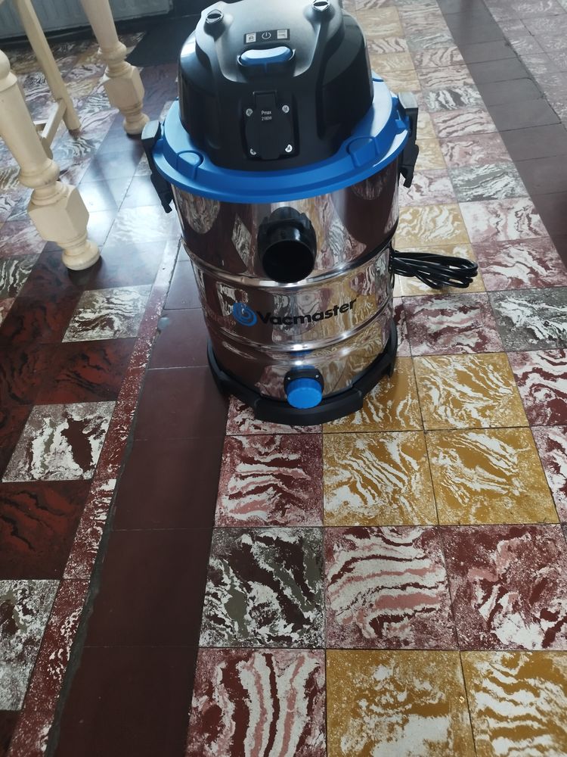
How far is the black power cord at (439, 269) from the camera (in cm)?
110.0
